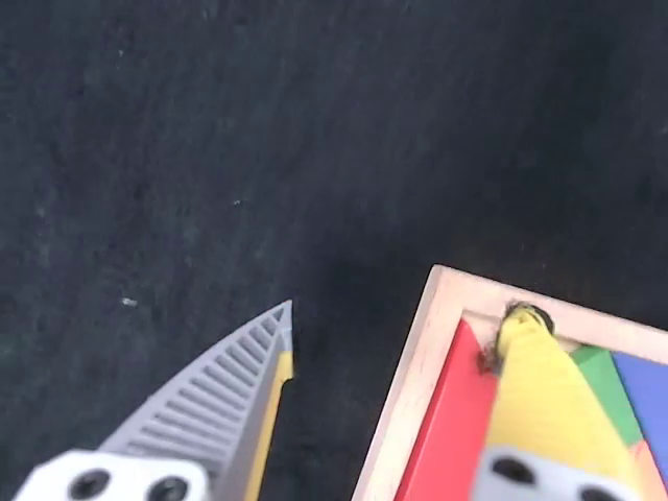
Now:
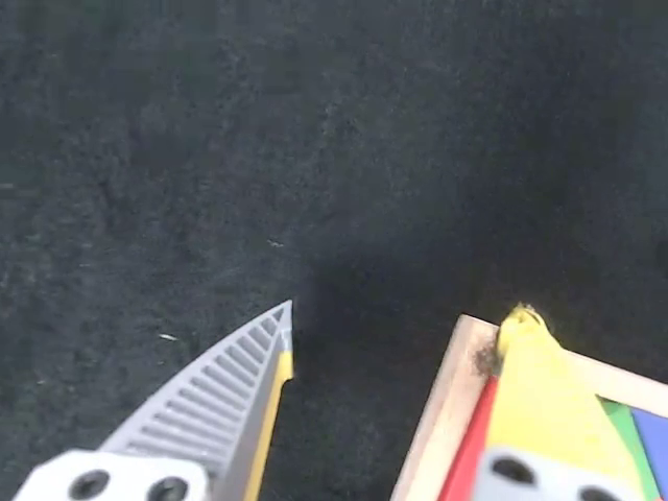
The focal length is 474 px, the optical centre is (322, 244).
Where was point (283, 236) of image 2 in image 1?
[243, 190]
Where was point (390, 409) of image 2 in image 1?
[368, 363]
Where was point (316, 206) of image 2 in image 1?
[276, 155]
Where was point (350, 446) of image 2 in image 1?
[328, 401]
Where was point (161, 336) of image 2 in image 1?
[120, 299]
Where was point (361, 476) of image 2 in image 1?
[342, 430]
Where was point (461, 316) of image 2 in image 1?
[434, 267]
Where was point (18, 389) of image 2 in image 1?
out of view
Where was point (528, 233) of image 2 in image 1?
[505, 172]
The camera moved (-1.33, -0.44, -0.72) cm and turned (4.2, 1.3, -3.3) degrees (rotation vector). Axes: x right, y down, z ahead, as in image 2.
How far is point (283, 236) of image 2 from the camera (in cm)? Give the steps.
In image 1: (243, 190)
Lens distortion: small
With the camera's turn undone = (243, 190) rotated by (-4.2, -1.3, 3.3) degrees = (235, 220)
Parallax in x = 235 - 283 = -48 px
Pixels from centre = 235 - 322 = -87 px
Depth = (focal length * move right - pixels from centre * move ahead) / parallax = (474 * (-1.33) - (-87) * (-0.72)) / (-48) = (-630.42 - 62.64) / (-48) = -693.06 / (-48) = 14.4 cm
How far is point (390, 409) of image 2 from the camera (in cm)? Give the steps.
In image 1: (368, 363)
Lens distortion: small
With the camera's turn undone = (368, 363) rotated by (-4.2, -1.3, 3.3) degrees = (350, 403)
Parallax in x = 350 - 390 = -40 px
Pixels from centre = 350 - 322 = 28 px
Depth = (focal length * move right - pixels from centre * move ahead) / parallax = (474 * (-1.33) - 28 * (-0.72)) / (-40) = (-630.42 - (-20.16)) / (-40) = -610.26 / (-40) = 15.3 cm
